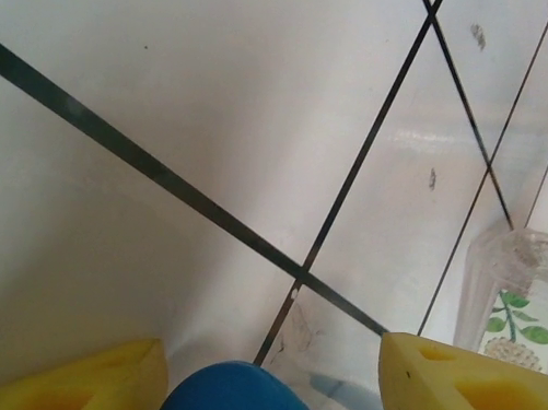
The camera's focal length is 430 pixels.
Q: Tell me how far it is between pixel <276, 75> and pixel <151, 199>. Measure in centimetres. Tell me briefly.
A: Roughly 4.2 cm in a straight line.
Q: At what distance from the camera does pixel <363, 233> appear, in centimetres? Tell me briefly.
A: Maybe 14.6 cm.
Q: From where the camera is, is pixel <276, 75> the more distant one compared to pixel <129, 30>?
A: Yes
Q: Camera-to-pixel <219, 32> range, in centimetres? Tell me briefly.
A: The depth is 8.8 cm.
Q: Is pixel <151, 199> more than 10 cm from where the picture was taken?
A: No
